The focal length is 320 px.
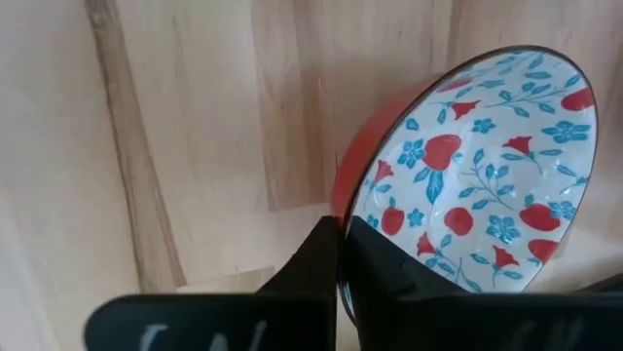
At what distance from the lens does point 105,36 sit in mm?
102

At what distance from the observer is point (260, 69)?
122 mm

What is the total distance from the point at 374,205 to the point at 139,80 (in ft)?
0.332

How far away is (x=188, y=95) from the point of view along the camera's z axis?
0.117 meters

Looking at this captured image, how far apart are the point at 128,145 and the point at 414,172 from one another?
0.380ft

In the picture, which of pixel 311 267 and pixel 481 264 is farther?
pixel 481 264

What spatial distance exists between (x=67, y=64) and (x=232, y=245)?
0.090 meters

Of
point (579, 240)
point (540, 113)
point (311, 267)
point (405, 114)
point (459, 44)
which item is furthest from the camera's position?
point (579, 240)

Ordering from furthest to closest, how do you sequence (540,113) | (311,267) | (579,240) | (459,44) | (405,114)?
(579,240), (459,44), (540,113), (405,114), (311,267)

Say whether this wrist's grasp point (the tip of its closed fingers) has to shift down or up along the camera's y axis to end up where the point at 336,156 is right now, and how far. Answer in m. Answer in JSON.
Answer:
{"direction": "up", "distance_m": 0.029}

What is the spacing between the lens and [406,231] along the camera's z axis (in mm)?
144

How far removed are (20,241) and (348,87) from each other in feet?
0.455

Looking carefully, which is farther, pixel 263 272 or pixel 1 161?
pixel 263 272

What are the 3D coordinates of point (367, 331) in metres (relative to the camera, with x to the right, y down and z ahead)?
(0.013, 0.036, 0.075)

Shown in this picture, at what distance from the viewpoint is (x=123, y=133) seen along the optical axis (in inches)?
4.47

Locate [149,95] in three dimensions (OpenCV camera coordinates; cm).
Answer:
(-5.9, -3.0, 11.2)

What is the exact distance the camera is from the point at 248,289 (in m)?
0.154

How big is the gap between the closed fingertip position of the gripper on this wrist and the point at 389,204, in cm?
3.8

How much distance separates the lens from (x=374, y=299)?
0.220 ft

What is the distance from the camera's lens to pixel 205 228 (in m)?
0.136

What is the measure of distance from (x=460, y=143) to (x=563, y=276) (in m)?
0.202

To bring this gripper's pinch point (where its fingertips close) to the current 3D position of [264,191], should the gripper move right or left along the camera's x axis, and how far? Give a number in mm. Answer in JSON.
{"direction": "left", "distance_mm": 32}

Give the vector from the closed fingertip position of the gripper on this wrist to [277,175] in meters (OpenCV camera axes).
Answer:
(-0.026, -0.021, 0.030)

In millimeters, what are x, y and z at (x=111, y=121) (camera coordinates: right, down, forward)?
(-72, -20, 111)

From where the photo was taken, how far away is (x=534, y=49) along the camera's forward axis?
10.3cm

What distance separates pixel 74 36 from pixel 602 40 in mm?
258

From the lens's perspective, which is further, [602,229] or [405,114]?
[602,229]
